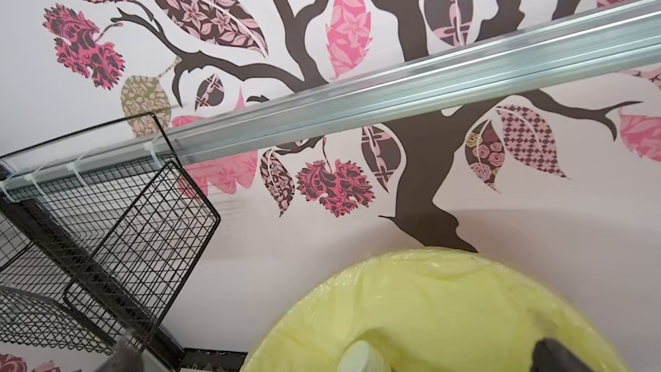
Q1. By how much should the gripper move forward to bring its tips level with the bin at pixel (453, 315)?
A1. 174 mm

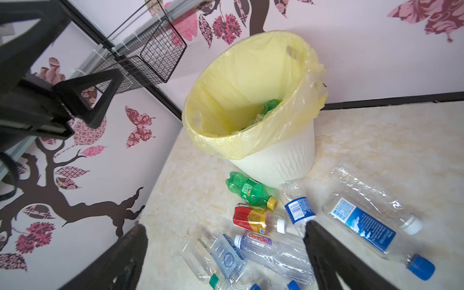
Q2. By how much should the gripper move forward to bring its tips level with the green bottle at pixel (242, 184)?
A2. 302 mm

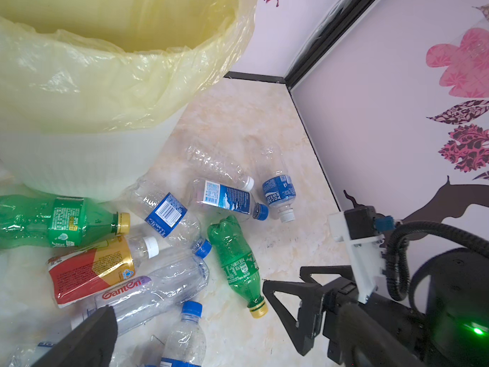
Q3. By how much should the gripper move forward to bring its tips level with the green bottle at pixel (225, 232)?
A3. 266 mm

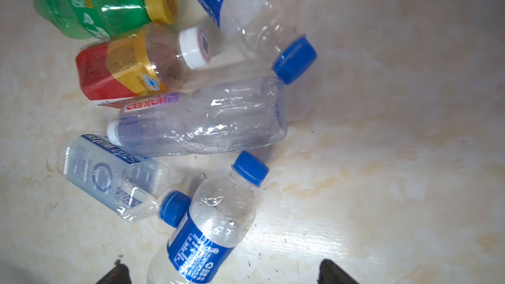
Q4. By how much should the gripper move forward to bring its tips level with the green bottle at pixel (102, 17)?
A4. 162 mm

